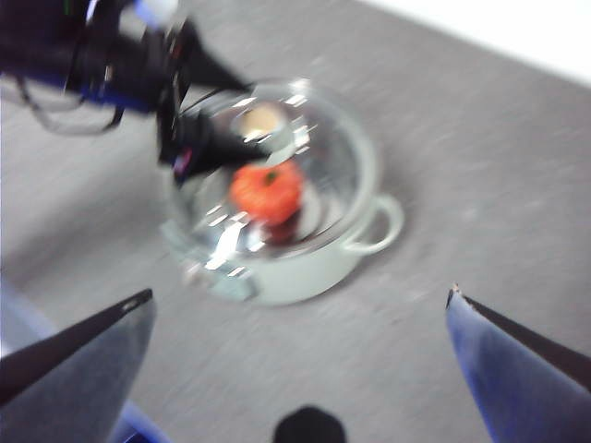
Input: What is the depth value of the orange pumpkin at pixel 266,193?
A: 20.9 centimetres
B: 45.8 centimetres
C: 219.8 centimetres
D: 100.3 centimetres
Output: B: 45.8 centimetres
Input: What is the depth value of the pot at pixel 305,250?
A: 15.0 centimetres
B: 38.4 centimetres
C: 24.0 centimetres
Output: B: 38.4 centimetres
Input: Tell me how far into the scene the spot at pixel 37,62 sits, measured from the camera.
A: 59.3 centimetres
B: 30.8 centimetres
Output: B: 30.8 centimetres
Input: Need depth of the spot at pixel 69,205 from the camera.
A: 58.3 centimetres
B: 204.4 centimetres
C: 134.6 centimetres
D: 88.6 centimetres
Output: A: 58.3 centimetres
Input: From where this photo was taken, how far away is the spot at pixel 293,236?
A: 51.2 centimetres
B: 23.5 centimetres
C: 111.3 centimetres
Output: A: 51.2 centimetres
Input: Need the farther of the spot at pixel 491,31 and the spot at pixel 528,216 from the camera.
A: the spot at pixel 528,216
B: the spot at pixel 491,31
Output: B: the spot at pixel 491,31
